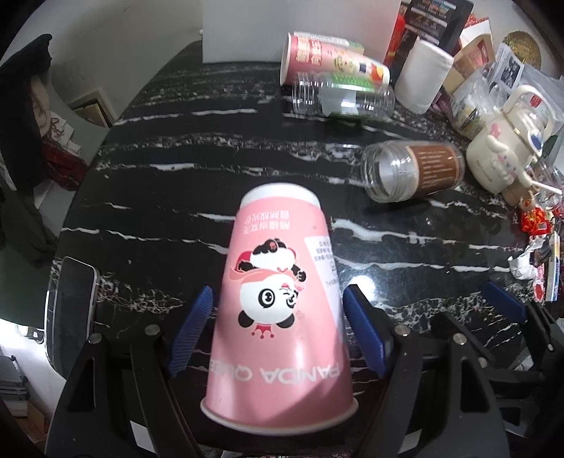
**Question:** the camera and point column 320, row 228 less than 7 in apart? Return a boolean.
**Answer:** True

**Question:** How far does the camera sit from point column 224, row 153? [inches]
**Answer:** It's 8.9 in away.

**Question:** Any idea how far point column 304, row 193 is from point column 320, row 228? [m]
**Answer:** That's roughly 0.026 m.

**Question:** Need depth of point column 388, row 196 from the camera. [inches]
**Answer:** Around 7.0 in.

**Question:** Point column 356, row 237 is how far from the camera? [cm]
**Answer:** Close to 19.2 cm.

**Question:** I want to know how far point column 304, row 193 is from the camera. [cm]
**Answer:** It's roughly 13.9 cm from the lens.

